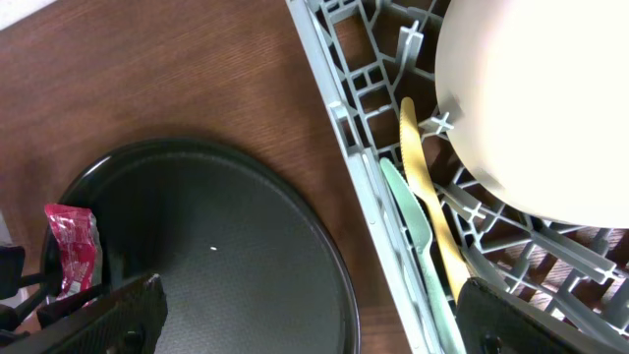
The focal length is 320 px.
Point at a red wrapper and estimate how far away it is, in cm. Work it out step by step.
Pixel: (71, 220)
Opposite edges: (60, 250), (100, 244)
Size in pixels = √((100 − 60)² + (250 − 244)²) = 40 px
True size ≈ 4.5 cm
Depth = focal length × true size ÷ size in pixels = 320 × 4.5 ÷ 40 = 36.0 cm
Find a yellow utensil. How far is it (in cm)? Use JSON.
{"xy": [416, 168], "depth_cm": 24.6}
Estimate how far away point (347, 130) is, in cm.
19.7
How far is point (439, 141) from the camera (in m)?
0.27
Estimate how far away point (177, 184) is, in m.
0.33
